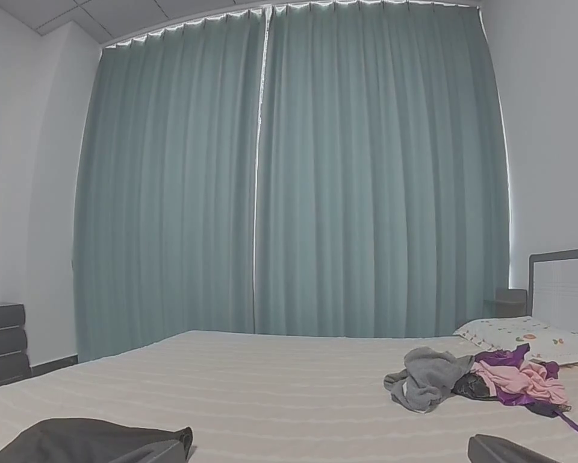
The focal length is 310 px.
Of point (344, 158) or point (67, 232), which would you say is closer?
point (344, 158)

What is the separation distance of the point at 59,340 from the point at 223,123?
6.936 ft

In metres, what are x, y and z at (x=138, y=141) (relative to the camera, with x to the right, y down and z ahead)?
(-1.214, -0.745, 2.422)

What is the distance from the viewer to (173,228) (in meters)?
2.25

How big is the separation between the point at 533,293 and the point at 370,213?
42.97 inches

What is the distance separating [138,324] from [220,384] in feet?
5.66

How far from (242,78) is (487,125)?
5.879 ft

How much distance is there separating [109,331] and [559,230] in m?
3.10

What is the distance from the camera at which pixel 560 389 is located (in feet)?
1.75

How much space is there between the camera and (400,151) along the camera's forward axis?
6.532 feet

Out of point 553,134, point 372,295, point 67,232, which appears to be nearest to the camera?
point 553,134

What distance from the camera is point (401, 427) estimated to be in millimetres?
528

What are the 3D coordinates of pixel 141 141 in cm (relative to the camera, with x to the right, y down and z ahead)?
(-118.4, -74.6, 241.6)

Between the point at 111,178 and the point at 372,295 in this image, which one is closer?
the point at 372,295

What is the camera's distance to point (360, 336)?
1869mm

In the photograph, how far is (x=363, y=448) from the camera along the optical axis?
46.6 cm

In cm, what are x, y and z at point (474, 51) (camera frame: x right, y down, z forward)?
(134.4, -141.4, 200.0)

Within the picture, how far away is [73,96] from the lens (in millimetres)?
2391

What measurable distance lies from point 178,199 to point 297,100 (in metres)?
1.09

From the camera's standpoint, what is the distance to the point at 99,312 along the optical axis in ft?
7.57

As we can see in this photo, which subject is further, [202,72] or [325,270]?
[202,72]

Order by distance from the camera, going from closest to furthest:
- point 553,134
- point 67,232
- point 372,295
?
1. point 553,134
2. point 372,295
3. point 67,232

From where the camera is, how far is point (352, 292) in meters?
1.93
